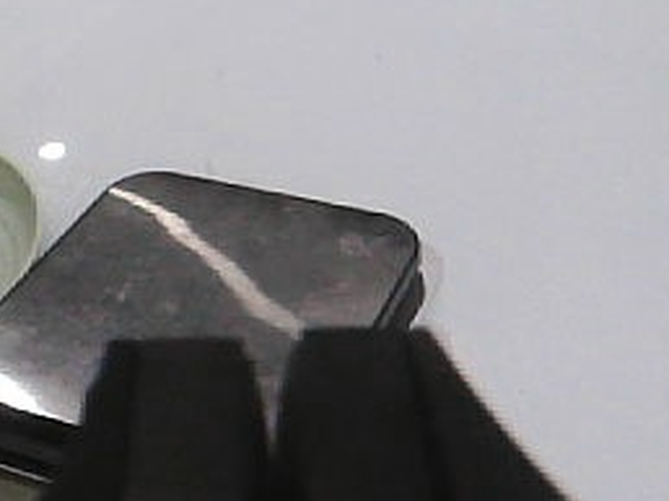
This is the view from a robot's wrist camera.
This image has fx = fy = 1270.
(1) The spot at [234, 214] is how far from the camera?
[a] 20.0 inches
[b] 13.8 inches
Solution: [a] 20.0 inches
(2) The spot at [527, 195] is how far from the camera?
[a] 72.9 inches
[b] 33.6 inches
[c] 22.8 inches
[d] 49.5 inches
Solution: [c] 22.8 inches
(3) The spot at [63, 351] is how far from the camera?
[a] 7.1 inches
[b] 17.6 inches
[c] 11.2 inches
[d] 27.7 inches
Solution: [b] 17.6 inches
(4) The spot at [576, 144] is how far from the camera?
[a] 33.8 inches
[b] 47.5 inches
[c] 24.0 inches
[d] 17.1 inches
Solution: [c] 24.0 inches
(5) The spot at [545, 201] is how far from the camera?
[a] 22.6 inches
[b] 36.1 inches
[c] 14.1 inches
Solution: [a] 22.6 inches
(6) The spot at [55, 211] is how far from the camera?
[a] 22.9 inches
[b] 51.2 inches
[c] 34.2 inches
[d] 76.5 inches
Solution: [a] 22.9 inches
